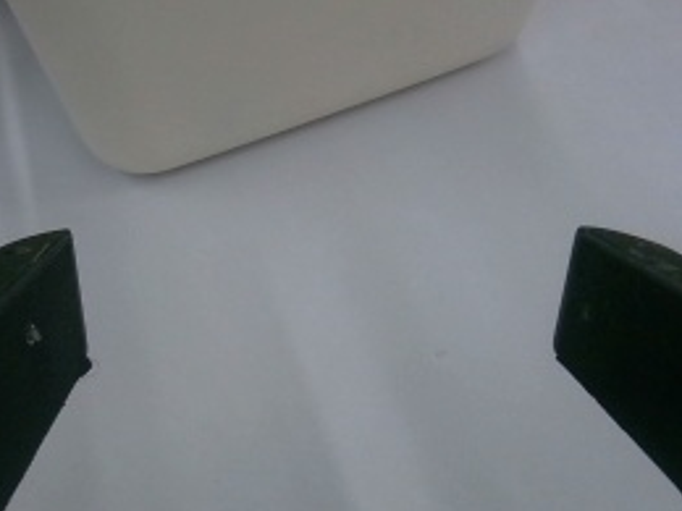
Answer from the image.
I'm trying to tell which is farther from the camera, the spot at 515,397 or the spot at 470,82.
Checking the spot at 515,397 against the spot at 470,82, the farther from the camera turns out to be the spot at 470,82.
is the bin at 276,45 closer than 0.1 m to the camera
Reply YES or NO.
NO
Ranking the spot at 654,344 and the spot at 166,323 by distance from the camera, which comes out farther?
Ranking the spot at 654,344 and the spot at 166,323 by depth, the farther comes out as the spot at 166,323.
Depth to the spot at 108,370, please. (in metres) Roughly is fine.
The estimated depth of the spot at 108,370 from the camera is 0.23 m.
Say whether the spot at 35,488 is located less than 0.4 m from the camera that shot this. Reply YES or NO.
YES
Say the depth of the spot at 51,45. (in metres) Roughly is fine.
Measured from the camera, the spot at 51,45 is 0.20 m away.
